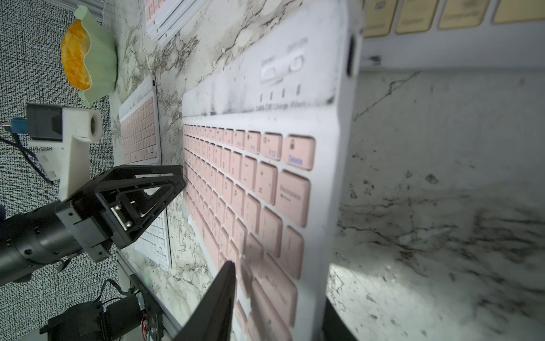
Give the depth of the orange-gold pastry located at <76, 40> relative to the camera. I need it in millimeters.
430 mm
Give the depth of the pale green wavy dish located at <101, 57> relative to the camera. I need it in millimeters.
458 mm
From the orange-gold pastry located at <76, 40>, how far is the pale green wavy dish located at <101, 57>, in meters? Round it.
0.05 m
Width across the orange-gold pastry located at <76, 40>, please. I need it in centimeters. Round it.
6 cm
